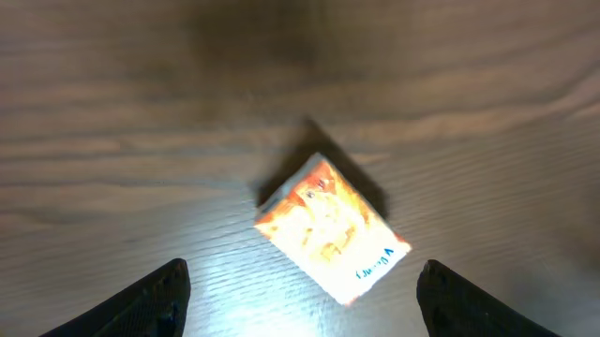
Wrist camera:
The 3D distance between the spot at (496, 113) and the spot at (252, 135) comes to 6.8 inches.
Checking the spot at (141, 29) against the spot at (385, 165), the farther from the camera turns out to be the spot at (385, 165).
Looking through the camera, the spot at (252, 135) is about 7.4 inches away.
